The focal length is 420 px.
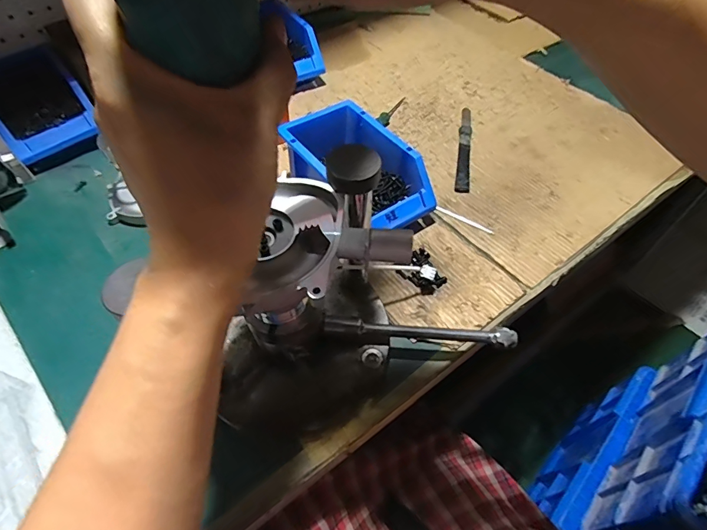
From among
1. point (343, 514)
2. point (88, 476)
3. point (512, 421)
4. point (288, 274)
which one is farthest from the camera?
point (512, 421)

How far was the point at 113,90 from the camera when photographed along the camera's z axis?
15.9 cm

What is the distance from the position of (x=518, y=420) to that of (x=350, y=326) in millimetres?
858

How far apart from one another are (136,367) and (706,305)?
4.958 ft

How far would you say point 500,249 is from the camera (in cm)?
50.8

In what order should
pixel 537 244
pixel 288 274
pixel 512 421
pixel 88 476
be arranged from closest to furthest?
pixel 88 476, pixel 288 274, pixel 537 244, pixel 512 421

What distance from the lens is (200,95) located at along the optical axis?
0.174 metres

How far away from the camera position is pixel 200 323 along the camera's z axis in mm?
177

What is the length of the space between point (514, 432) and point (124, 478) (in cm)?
106.8

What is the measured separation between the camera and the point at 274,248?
294 millimetres

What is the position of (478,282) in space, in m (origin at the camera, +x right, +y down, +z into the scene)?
(0.142, 0.020, 0.478)

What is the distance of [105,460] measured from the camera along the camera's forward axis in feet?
0.525

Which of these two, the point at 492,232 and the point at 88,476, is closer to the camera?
the point at 88,476

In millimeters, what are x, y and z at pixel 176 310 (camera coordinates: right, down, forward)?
(-73, 19, 174)

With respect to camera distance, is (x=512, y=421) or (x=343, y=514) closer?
(x=343, y=514)

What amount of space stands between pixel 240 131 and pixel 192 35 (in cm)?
3.8

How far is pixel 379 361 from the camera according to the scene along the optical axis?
40.0cm

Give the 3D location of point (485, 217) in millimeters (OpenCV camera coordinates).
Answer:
(170, -62, 542)

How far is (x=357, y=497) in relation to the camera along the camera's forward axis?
1.510ft

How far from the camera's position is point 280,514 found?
405 millimetres

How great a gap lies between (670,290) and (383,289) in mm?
1209

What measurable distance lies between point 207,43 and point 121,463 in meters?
0.164
